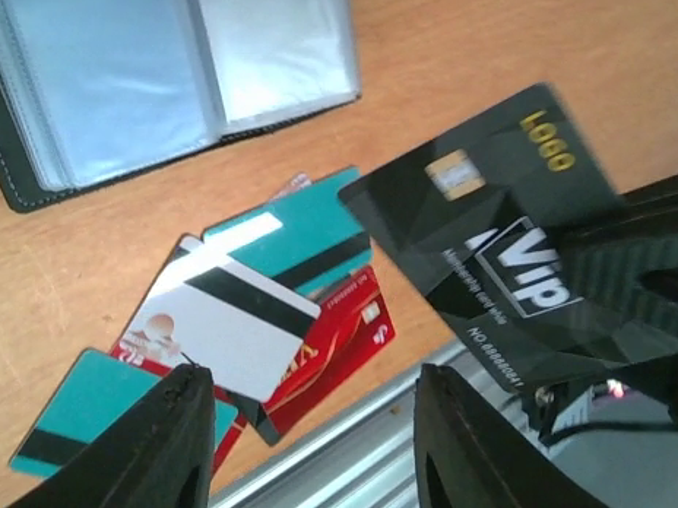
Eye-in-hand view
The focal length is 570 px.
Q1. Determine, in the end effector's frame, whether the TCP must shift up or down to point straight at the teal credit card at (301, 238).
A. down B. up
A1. A

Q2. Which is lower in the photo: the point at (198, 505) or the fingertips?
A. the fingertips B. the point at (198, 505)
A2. B

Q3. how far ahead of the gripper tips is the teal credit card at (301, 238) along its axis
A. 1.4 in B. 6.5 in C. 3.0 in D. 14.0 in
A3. B

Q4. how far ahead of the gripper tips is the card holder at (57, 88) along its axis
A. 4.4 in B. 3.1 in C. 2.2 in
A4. A

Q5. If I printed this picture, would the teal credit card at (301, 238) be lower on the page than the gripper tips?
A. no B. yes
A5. A

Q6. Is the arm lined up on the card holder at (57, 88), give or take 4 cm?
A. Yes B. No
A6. B

